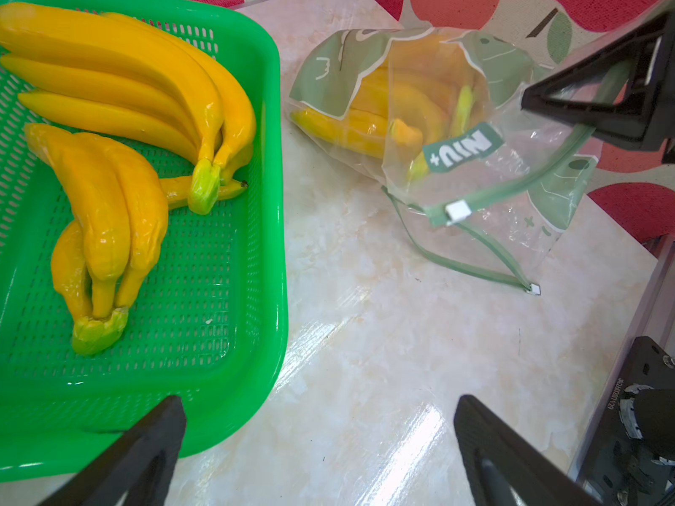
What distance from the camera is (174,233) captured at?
0.930 feet

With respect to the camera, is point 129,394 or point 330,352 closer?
point 129,394

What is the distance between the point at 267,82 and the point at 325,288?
0.204 metres

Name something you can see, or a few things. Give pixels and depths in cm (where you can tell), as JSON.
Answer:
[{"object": "yellow banana", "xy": [361, 127], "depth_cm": 30.4}, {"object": "green basket", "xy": [276, 219], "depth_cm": 21.5}, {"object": "aluminium frame rail", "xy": [668, 281]}]

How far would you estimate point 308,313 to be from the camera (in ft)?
0.957

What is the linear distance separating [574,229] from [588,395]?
217 mm

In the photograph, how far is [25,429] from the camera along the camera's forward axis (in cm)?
15.4

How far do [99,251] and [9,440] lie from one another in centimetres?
10.6

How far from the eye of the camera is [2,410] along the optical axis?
18.8 cm

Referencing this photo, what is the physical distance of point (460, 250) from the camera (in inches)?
14.52

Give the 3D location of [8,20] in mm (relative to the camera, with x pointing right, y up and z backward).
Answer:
(-252, 167, -200)

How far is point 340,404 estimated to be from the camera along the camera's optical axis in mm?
268

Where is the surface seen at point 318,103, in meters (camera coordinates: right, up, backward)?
(-0.023, 0.166, -0.331)

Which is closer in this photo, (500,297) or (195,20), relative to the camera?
(195,20)

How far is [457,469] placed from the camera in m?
0.273

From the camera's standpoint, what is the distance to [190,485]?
0.718ft

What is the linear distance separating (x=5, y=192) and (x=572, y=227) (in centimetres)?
66.6
